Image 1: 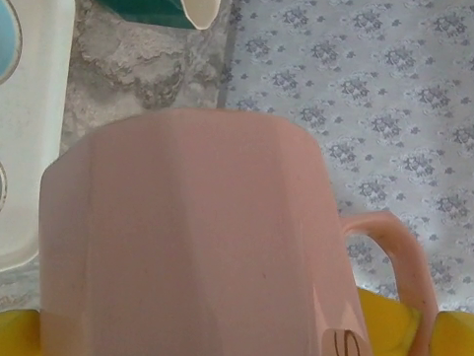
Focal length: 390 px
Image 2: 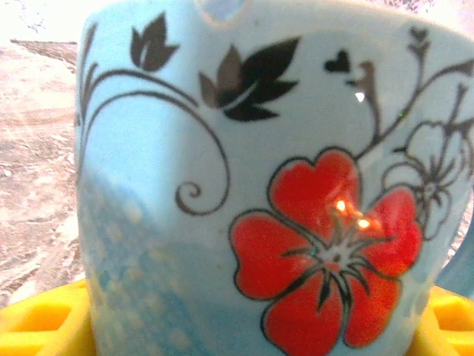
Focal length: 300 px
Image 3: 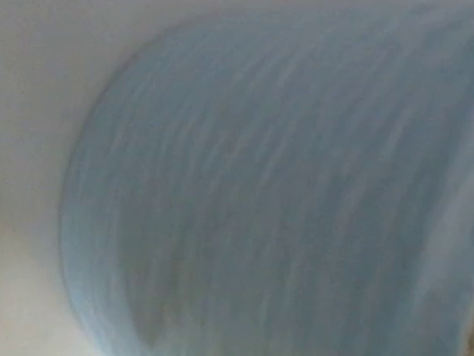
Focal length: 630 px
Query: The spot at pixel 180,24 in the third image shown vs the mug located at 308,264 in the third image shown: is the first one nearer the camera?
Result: No
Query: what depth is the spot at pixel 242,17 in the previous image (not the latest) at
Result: 4.6 centimetres
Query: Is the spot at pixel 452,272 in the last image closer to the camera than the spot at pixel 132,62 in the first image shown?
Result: Yes
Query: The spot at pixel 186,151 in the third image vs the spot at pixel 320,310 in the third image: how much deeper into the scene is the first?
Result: 2.4 centimetres
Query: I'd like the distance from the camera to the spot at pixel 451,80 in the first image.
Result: 63.9 centimetres
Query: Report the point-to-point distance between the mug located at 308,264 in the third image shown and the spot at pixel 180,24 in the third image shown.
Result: 7.3 centimetres
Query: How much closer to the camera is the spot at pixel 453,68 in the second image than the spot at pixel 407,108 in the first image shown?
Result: 61.4 centimetres
